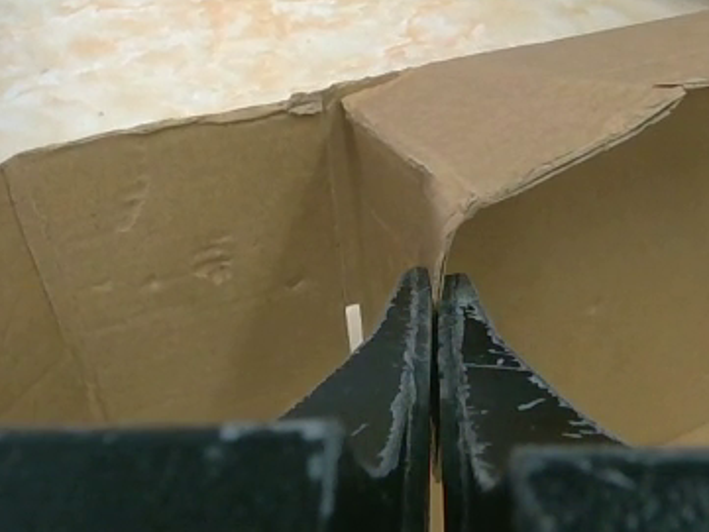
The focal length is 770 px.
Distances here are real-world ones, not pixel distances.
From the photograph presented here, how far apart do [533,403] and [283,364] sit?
0.430 feet

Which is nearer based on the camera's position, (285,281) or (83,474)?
(83,474)

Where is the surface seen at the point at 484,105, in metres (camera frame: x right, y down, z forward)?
(0.027, -0.033, 0.155)

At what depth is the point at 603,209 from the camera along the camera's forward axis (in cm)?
22.4

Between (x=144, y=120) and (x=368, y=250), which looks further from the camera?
(x=144, y=120)

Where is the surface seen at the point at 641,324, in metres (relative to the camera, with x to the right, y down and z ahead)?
(0.100, 0.021, 0.260)

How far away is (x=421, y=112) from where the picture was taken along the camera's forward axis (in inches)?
6.16

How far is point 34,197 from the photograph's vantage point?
0.526ft

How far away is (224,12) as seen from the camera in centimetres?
51.5

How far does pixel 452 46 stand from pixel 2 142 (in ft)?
0.887

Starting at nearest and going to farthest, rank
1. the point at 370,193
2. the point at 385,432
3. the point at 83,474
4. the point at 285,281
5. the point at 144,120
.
the point at 83,474, the point at 385,432, the point at 370,193, the point at 285,281, the point at 144,120

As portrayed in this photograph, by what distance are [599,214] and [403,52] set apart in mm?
293

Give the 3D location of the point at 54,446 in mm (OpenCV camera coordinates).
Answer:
(-13, 8, 37)

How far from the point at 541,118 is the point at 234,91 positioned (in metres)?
0.335

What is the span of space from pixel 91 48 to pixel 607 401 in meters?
0.377

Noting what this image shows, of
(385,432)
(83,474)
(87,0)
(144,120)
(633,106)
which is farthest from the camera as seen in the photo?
(87,0)

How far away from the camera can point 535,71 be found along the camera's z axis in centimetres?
16.4

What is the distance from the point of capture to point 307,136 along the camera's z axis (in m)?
0.174

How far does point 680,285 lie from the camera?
0.846 ft

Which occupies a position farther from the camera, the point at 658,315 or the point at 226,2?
the point at 226,2

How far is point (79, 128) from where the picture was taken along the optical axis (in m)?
0.430

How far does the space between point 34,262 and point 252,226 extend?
0.046 m

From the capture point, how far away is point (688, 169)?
0.230 m
